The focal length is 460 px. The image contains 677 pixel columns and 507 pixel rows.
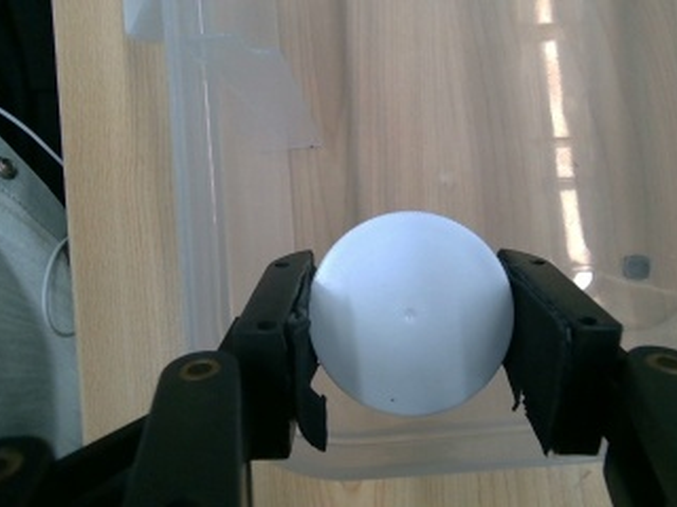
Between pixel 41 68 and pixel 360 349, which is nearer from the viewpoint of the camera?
pixel 360 349

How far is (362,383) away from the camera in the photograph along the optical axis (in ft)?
0.26

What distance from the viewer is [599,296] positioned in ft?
0.63

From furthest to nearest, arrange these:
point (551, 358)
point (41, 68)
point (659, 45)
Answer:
point (41, 68) → point (659, 45) → point (551, 358)

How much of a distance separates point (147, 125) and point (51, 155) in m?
0.06

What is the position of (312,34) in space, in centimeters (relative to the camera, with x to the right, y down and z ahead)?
(-1.1, -9.6, 20.2)

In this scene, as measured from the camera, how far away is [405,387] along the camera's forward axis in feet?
0.26

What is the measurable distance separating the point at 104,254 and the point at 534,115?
7.79 inches

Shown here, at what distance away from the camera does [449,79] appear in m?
0.20

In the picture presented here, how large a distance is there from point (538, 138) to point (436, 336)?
0.15 m

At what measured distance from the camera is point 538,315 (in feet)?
0.24

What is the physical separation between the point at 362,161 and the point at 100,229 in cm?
12.0

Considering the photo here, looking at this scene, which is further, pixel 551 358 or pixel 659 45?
pixel 659 45

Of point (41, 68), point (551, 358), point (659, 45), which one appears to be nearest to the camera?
point (551, 358)

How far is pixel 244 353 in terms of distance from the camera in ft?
0.23

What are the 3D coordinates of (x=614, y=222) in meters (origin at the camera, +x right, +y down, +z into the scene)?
(0.119, -0.013, 0.190)

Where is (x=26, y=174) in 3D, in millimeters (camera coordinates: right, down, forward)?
(-146, -37, 225)

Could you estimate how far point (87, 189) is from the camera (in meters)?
0.21

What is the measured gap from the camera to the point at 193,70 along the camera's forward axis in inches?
8.19

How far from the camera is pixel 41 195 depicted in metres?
0.23

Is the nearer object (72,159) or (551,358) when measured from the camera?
(551,358)

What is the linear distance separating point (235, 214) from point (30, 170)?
0.11 metres

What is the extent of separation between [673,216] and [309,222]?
0.16 meters
